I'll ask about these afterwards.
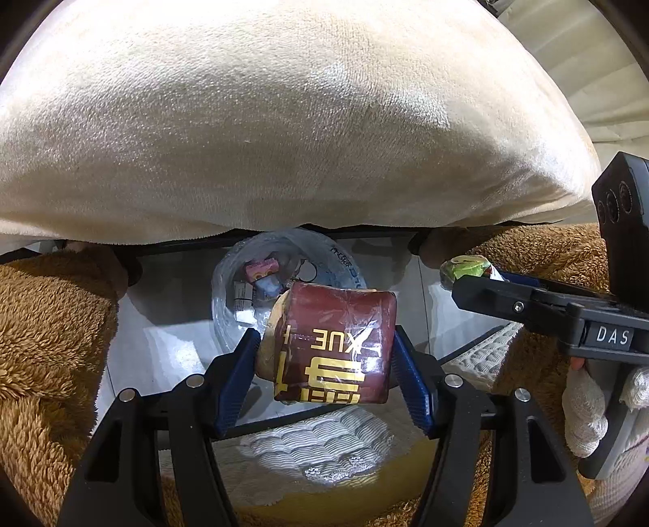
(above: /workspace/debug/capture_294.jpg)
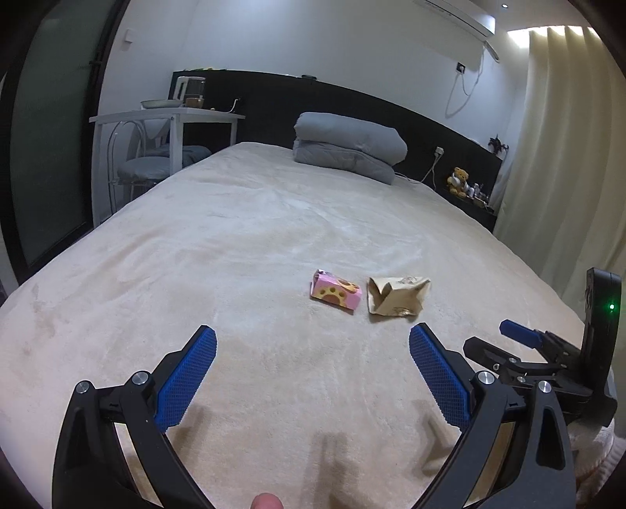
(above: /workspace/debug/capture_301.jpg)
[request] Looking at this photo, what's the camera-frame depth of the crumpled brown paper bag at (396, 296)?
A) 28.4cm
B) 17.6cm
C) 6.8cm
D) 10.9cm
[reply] A
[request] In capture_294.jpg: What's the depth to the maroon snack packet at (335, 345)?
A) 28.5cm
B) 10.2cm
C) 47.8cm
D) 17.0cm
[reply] B
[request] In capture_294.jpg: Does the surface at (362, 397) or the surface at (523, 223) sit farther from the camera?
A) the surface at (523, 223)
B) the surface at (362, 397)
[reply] A
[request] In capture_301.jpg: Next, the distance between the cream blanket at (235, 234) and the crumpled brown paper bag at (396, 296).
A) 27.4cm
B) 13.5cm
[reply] A
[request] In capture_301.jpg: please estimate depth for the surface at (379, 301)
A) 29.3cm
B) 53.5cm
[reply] A
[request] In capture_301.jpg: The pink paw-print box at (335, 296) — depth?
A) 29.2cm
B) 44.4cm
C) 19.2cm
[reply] A
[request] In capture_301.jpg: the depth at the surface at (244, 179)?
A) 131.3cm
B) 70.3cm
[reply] B
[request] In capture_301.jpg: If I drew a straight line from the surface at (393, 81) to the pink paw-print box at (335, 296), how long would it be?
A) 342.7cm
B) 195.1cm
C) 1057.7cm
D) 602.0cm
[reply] B
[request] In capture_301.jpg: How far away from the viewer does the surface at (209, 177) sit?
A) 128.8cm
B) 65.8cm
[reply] B
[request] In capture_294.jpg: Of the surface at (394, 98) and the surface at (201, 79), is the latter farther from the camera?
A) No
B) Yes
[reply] A
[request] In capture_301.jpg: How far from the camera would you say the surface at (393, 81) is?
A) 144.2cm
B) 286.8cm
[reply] A
